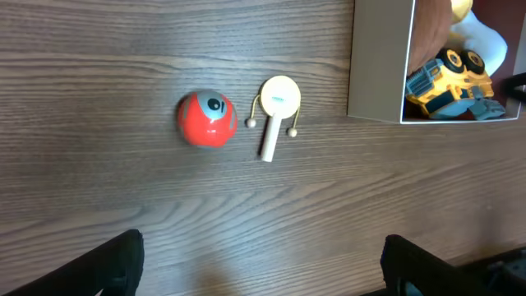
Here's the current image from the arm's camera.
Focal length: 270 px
Looking at the image, is the brown plush to the left or to the right of the gripper's fingertips? Answer in JSON. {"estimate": "right"}
right or left: where does the brown plush have to go to get to the red ball-shaped toy? Answer in JSON. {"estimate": "left"}
To place the yellow toy truck at the brown plush, would a person move it down or up in the picture? Answer in JSON. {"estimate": "up"}
the move from the yellow toy truck at (449, 82) to the red ball-shaped toy at (207, 117) in camera left/right, up/down, forward/back? I need it in inches. No need to be exact. Use signs: + is left and down and forward. Answer in JSON. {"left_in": 10, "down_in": 2, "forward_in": -2}
